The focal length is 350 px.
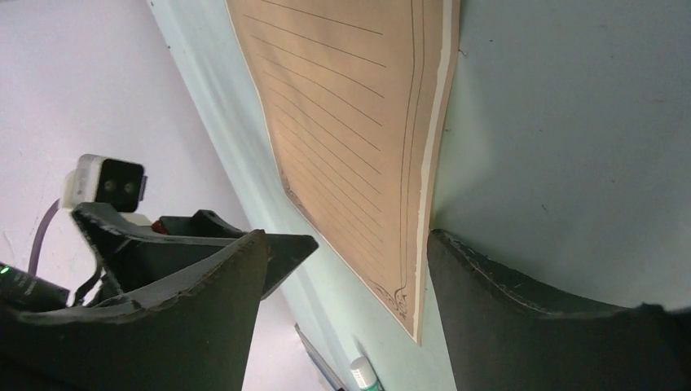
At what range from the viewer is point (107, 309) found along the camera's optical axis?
2.59 inches

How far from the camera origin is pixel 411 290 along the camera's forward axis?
0.627 ft

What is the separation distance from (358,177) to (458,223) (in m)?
0.068

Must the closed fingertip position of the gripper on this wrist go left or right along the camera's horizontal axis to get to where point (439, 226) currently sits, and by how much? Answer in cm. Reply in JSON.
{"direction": "right", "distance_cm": 3.8}

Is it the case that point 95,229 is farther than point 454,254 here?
Yes

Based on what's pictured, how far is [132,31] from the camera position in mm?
574

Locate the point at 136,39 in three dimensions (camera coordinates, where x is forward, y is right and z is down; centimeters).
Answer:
(57.7, -35.2, -26.3)

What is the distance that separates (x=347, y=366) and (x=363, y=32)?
0.435 meters

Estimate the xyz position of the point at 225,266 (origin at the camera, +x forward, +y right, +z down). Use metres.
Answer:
(0.100, -0.035, 0.020)

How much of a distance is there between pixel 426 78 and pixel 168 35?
529 millimetres

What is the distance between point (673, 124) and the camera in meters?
0.064

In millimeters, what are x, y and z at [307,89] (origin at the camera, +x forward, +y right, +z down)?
(189, -22, -58)

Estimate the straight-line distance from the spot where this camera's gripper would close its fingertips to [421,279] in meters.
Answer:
0.052

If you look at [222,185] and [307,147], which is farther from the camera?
[222,185]

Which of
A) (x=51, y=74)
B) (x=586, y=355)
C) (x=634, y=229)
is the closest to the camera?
(x=586, y=355)

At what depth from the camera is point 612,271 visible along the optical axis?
0.087 m

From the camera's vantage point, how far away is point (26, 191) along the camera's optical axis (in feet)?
1.751

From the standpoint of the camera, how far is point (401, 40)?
114 millimetres

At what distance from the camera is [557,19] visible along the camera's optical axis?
0.073 m

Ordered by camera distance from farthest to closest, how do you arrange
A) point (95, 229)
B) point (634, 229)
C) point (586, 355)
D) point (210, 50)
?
point (210, 50) → point (95, 229) → point (634, 229) → point (586, 355)

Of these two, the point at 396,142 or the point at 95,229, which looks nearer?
the point at 396,142

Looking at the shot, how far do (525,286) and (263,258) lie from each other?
97mm

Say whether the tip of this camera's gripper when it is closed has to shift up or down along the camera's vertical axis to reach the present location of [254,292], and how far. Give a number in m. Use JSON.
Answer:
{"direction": "down", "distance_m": 0.018}

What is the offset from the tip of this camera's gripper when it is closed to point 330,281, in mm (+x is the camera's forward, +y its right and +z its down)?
(189, -17, 64)

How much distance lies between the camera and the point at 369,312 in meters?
0.273

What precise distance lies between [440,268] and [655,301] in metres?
0.063

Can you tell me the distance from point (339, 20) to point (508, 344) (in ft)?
0.409
